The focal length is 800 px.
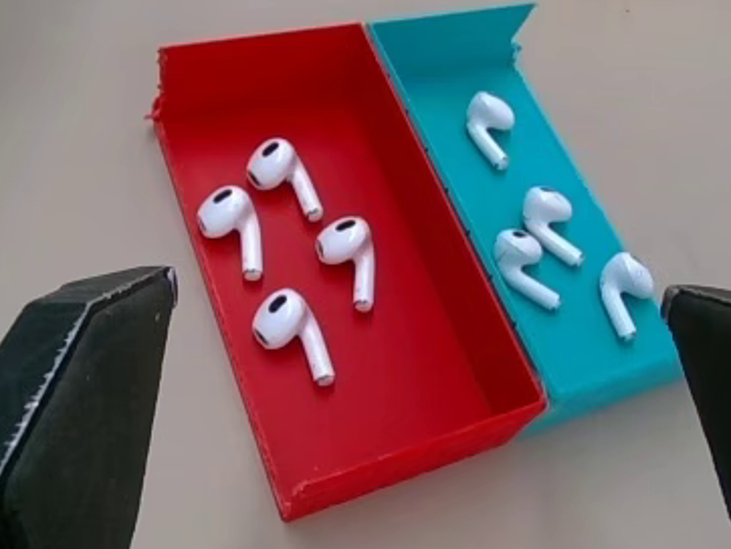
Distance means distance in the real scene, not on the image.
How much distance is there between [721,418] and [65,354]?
0.072 m

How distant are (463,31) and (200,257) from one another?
5.14 inches

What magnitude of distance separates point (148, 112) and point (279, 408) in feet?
0.379

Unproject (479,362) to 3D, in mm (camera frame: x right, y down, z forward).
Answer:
(34, 26, 237)

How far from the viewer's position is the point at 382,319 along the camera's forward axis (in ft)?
0.806

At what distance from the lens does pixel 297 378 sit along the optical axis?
0.231 m

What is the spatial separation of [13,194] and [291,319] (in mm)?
98

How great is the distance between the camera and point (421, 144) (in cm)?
24.9

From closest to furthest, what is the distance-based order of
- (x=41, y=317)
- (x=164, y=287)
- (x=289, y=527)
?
(x=41, y=317) < (x=164, y=287) < (x=289, y=527)

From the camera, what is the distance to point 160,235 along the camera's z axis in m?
0.248

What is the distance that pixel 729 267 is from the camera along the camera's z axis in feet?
0.938

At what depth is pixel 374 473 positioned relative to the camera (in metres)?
0.204

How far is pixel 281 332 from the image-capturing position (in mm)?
227

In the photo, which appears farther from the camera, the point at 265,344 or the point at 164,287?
the point at 265,344

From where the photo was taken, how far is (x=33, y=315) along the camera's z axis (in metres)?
0.073

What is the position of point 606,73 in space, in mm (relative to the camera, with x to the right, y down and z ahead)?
(100, -83, 324)

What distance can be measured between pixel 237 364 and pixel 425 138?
3.59 inches

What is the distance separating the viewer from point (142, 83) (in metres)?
0.276

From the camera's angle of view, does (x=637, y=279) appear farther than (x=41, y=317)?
Yes

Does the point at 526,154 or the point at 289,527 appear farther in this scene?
the point at 526,154

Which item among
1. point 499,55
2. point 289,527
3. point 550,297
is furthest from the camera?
point 499,55

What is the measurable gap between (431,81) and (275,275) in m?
0.105

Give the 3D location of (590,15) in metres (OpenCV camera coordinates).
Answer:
(0.098, -0.114, 0.341)
